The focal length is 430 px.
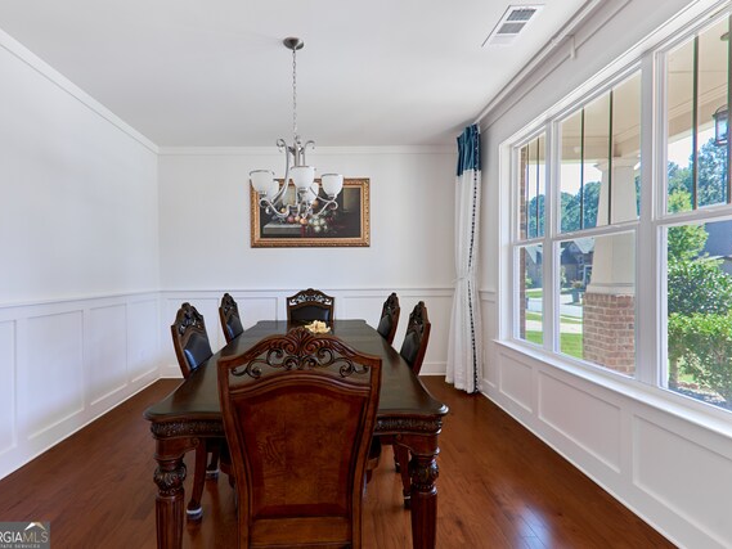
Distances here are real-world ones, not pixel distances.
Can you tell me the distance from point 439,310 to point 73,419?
367cm

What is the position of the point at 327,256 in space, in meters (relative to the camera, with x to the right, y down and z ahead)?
(-0.46, -0.22, 5.14)

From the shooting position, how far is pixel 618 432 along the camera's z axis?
2.27 metres

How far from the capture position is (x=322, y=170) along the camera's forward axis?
513 cm

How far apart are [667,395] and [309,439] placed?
180 cm

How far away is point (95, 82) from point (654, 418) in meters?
4.34

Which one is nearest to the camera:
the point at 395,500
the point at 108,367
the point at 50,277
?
the point at 395,500

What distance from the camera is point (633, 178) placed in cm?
235

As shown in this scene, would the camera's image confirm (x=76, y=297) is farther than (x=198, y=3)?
Yes

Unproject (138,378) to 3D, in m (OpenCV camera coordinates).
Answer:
(-2.36, 1.08, 4.53)

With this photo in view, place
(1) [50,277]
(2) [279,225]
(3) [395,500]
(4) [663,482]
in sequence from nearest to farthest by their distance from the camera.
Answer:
(4) [663,482], (3) [395,500], (1) [50,277], (2) [279,225]

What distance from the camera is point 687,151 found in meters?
1.97

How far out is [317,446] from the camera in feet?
4.36

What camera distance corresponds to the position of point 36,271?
9.94 feet

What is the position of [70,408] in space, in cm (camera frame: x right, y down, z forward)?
(-227, 103, 336)

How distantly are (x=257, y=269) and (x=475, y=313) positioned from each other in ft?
8.43

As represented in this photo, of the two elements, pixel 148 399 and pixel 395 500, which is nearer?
pixel 395 500

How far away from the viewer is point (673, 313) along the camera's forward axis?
2.05 metres

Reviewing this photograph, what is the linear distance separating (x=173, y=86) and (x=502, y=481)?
3.73 m

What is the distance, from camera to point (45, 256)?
3.13 m

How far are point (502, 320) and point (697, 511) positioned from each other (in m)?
2.30

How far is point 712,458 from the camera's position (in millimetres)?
1695

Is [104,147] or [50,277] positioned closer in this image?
[50,277]
